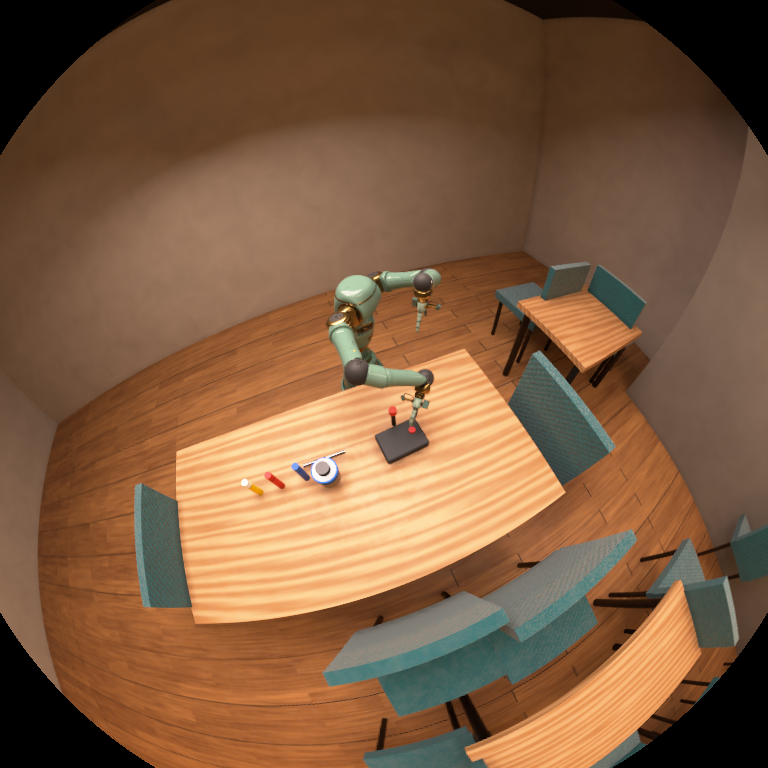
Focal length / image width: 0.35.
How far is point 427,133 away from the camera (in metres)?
1.946

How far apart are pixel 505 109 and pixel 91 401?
23.046 ft

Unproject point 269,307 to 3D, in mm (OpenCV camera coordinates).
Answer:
(-1375, -919, 2947)

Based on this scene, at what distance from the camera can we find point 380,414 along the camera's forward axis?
1.141 meters

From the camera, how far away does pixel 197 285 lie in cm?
232.5

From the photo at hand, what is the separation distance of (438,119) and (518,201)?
1738mm

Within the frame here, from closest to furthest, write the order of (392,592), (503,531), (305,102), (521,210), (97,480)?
(503,531)
(392,592)
(305,102)
(97,480)
(521,210)

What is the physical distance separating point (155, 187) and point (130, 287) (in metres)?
1.143

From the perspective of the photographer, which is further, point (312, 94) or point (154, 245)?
point (154, 245)

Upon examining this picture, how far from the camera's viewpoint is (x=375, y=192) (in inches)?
93.02

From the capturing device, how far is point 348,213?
8.059 feet

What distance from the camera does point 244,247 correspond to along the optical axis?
2.285 meters

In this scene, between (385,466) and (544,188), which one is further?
(544,188)

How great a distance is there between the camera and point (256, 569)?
0.757 metres

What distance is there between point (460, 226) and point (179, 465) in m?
3.755

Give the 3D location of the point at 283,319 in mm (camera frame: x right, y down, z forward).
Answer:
(-1140, -732, 2853)

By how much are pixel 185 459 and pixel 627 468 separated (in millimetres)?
3029

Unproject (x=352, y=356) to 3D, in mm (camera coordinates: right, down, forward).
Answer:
(-101, -88, 855)

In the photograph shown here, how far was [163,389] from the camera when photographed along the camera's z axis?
237.4 centimetres

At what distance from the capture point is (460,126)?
6.322 feet

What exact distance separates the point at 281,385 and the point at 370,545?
5.810ft

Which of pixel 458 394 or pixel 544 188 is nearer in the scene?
pixel 458 394

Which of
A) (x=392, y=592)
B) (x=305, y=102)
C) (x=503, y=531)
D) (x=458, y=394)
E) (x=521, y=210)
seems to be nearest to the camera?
(x=503, y=531)
